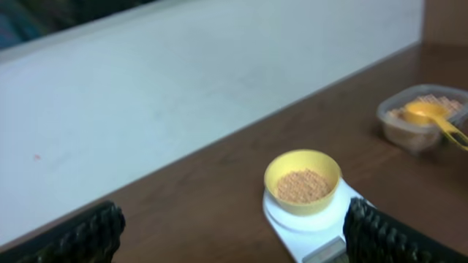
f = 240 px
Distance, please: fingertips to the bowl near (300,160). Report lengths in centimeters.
35.8 centimeters
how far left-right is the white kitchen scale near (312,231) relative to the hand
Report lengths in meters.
right by 0.116 meters
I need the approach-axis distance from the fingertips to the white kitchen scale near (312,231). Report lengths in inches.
7.2 inches
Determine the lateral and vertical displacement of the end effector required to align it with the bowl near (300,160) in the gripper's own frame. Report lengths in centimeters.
right by 11.7 centimeters; down by 16.5 centimeters
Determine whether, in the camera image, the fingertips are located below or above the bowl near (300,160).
below
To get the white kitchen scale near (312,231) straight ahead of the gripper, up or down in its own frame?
down
